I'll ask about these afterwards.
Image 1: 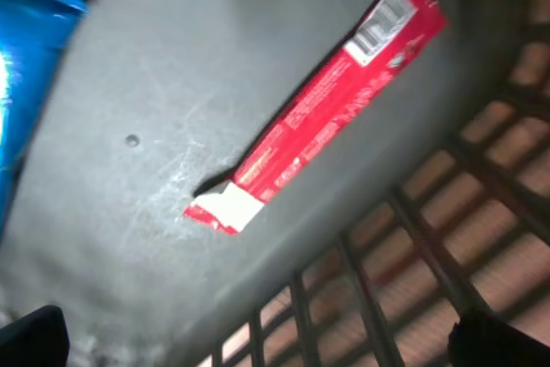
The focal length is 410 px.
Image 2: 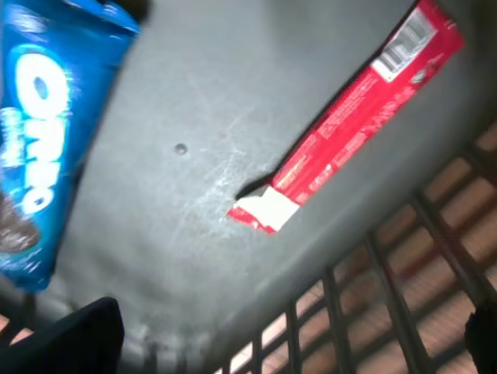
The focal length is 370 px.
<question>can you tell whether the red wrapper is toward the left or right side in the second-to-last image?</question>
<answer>right</answer>
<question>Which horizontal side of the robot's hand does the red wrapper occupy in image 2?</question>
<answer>right</answer>
